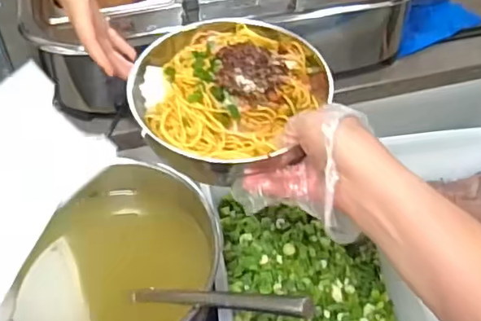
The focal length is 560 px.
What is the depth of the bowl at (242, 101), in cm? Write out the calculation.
Edges: (126, 99), (333, 99)
Real span ≈ 18.3 cm
Apparent span = 333 - 126 = 207 px
Depth = focal length × real span / apparent span = 560 × 18.3 / 207 = 49.5 cm
